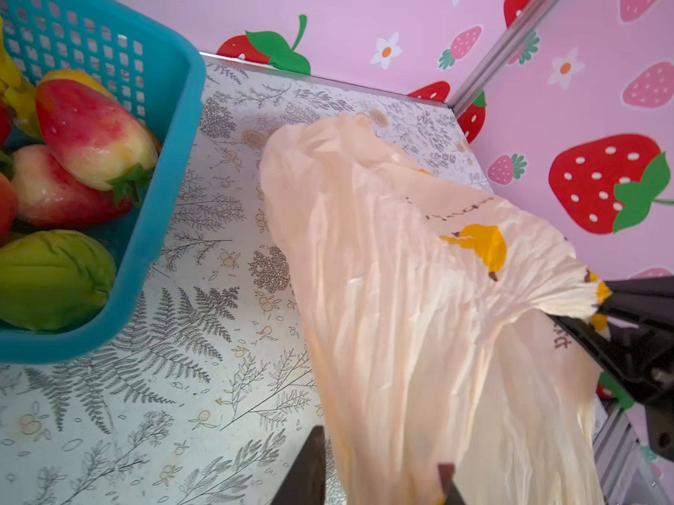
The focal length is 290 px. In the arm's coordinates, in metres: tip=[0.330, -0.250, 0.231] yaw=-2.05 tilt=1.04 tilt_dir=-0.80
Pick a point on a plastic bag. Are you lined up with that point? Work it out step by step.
Plastic bag: pixel (420, 261)
Going straight down, the gripper lands at: (365, 441)
Error right in the image ≈ 0.016 m
Error up in the image ≈ 0.059 m
Image right, in the arm's axes = (cos(yaw), sin(yaw)) = (cos(-2.05), sin(-2.05)) = (-0.461, -0.887)
Image up, in the arm's axes = (-sin(yaw), cos(yaw)) = (0.887, -0.461)
Move = error right × image right + error up × image up = 0.016 × (-0.461, -0.887) + 0.059 × (0.887, -0.461) = (0.045, -0.041) m
New position = tip + move = (0.330, -0.250) + (0.045, -0.041) = (0.375, -0.291) m
Length of the move = √(0.045² + (-0.041)²) = 0.061 m
Lined up (within 0.02 m)? 0.061 ≥ 0.02, so no
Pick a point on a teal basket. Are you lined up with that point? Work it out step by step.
Teal basket: pixel (95, 37)
Going straight down, the gripper lands at: (365, 441)
Error right in the image ≈ -0.184 m
Error up in the image ≈ 0.273 m
Image right, in the arm's axes = (cos(yaw), sin(yaw)) = (cos(-2.05), sin(-2.05)) = (-0.461, -0.887)
Image up, in the arm's axes = (-sin(yaw), cos(yaw)) = (0.887, -0.461)
Move = error right × image right + error up × image up = -0.184 × (-0.461, -0.887) + 0.273 × (0.887, -0.461) = (0.327, 0.037) m
New position = tip + move = (0.330, -0.250) + (0.327, 0.037) = (0.657, -0.213) m
Length of the move = √(0.327² + 0.037²) = 0.329 m
Lined up (within 0.02 m)? 0.329 ≥ 0.02, so no
